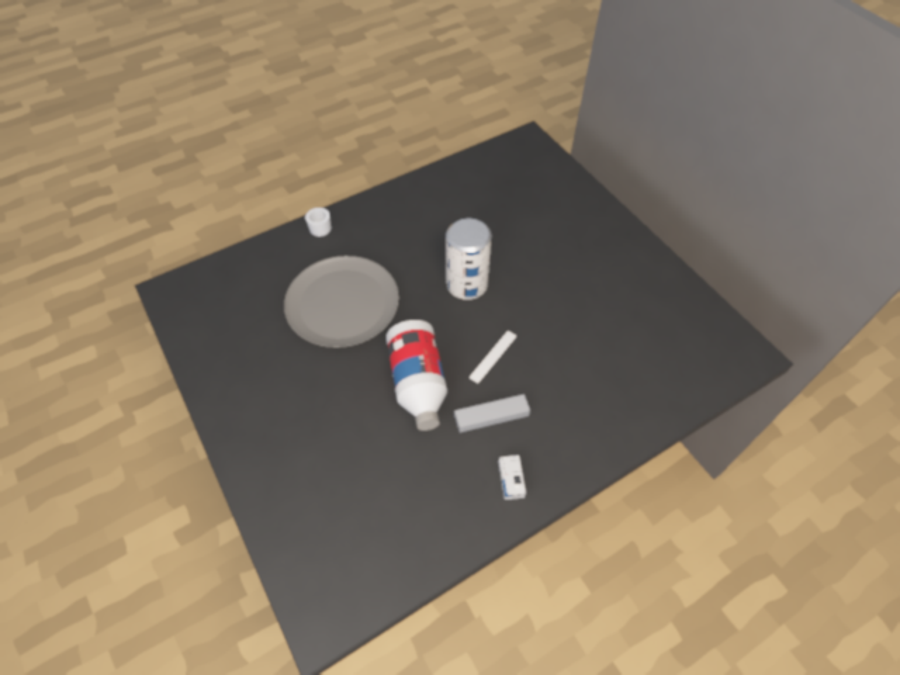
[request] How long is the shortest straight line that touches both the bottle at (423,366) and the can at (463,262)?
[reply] Around 3.7 in
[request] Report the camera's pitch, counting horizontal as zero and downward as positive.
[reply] Around 56°
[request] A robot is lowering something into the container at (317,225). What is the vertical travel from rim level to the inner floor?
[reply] Around 0.9 in
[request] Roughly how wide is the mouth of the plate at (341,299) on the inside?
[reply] Around 6.9 in
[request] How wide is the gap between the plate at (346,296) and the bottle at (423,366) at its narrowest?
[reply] Around 1.2 in
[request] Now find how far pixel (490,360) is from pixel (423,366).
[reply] Around 5.0 in
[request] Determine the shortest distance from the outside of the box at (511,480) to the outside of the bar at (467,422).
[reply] Around 2.2 in
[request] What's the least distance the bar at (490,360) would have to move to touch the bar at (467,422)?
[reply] Around 1.7 in
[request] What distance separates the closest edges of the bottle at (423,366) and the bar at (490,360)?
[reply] Around 1.9 in
